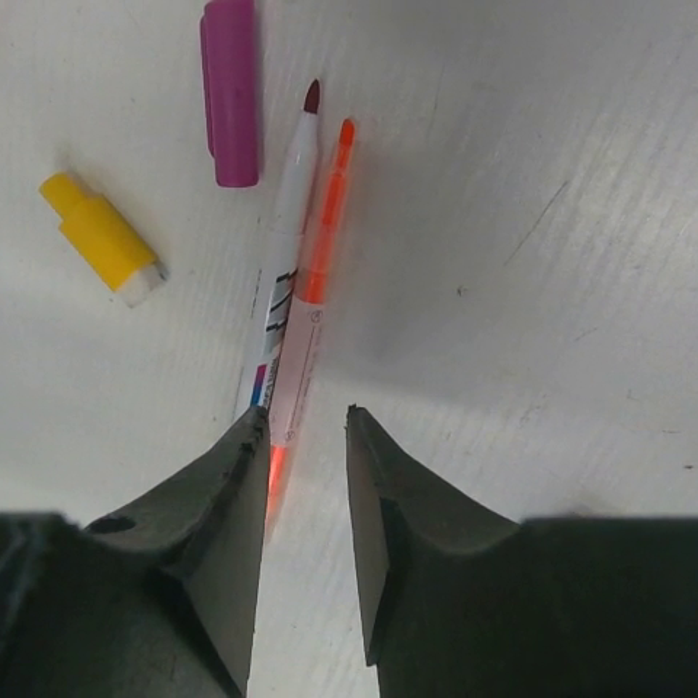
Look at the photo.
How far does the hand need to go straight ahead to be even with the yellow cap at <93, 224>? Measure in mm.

45 millimetres.

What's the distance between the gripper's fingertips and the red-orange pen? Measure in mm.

28 millimetres.

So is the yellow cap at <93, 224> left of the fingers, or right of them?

Left.

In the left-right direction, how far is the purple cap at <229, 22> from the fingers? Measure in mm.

Left: 18 millimetres.

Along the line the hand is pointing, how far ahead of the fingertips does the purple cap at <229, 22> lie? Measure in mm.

57 millimetres.

